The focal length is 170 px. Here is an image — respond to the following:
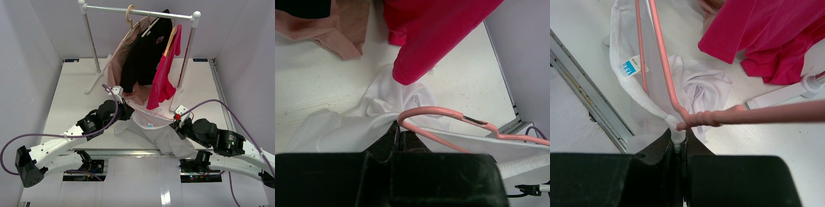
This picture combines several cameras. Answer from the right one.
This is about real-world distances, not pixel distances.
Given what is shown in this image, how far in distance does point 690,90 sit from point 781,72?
223 mm

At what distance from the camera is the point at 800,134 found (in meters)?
0.41

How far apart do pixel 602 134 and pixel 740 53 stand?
0.38m

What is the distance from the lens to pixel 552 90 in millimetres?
354

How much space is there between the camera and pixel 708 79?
388 mm

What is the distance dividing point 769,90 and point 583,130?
1.437 feet

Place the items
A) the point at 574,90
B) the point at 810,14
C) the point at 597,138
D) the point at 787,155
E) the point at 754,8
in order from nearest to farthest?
1. the point at 754,8
2. the point at 810,14
3. the point at 597,138
4. the point at 574,90
5. the point at 787,155

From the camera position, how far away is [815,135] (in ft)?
1.34

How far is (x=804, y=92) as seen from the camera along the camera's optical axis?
413 mm

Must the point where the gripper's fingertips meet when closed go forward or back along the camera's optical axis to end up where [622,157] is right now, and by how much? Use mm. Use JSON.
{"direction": "back", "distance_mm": 115}

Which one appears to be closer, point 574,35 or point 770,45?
point 770,45

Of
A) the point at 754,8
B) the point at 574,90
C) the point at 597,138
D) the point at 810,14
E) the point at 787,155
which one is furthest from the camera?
the point at 787,155

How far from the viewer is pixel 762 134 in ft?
1.29

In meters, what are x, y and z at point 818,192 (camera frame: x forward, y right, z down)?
(0.374, 0.293, 0.193)

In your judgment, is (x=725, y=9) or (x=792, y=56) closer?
(x=725, y=9)

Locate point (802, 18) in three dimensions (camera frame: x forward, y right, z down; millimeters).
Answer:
(292, 202, -154)

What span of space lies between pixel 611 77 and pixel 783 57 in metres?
0.41

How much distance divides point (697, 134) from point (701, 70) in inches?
5.99

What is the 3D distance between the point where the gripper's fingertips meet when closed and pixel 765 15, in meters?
0.21

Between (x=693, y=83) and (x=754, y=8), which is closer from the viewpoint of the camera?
(x=754, y=8)

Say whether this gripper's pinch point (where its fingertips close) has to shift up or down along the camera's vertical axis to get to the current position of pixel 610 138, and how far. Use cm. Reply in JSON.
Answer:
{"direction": "down", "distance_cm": 5.1}

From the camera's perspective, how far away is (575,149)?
13.03 inches

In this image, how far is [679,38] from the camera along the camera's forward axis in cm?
42.8

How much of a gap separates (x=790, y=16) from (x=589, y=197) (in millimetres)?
350

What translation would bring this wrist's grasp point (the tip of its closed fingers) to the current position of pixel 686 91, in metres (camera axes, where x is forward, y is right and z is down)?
(0.236, 0.005, -0.050)

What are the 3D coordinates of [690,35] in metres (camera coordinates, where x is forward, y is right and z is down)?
(0.434, 0.008, -0.180)

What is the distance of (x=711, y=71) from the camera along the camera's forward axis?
39.7cm
